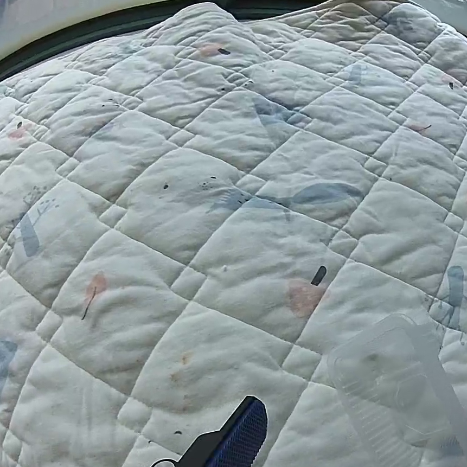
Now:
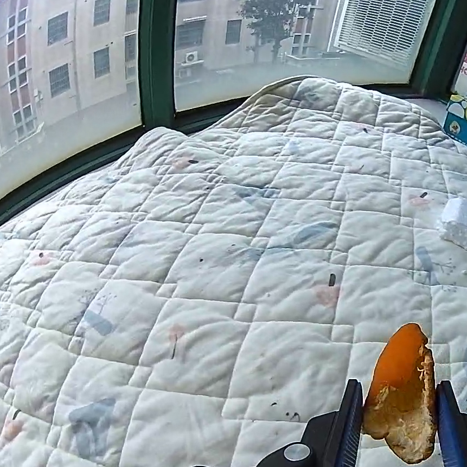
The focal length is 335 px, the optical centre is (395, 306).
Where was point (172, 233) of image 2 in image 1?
[153, 136]
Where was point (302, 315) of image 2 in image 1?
[259, 317]
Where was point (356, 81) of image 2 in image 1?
[463, 30]
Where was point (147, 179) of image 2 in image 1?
[164, 58]
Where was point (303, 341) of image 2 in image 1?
[243, 359]
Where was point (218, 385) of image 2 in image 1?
[122, 378]
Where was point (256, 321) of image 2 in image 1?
[196, 302]
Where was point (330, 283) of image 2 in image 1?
[314, 280]
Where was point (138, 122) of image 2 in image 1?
out of view
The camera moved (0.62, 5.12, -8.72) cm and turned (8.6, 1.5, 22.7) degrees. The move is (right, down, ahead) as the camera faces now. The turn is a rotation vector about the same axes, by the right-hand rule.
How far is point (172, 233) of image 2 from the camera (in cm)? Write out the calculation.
In image 1: (153, 136)
Lens distortion: too large to triangulate
Estimated depth ≈ 26.2 cm
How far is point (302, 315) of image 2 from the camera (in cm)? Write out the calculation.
In image 1: (259, 317)
Lens distortion: too large to triangulate
Estimated depth ≈ 24.7 cm
